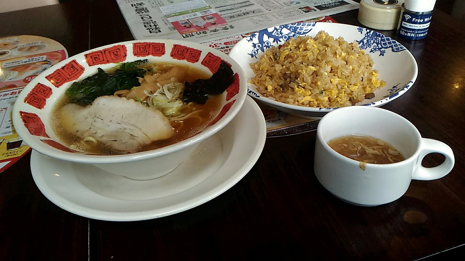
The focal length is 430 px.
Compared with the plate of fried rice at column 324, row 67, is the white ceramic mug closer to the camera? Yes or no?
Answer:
Yes
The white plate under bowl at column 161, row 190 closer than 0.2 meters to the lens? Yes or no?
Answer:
No
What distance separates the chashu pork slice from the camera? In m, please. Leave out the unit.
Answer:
0.396
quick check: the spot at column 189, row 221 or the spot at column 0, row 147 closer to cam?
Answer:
spot at column 189, row 221
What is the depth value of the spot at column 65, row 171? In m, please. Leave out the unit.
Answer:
0.377
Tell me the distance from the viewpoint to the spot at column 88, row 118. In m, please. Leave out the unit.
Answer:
0.406
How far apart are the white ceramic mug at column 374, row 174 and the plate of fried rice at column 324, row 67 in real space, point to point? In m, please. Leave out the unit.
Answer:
0.183
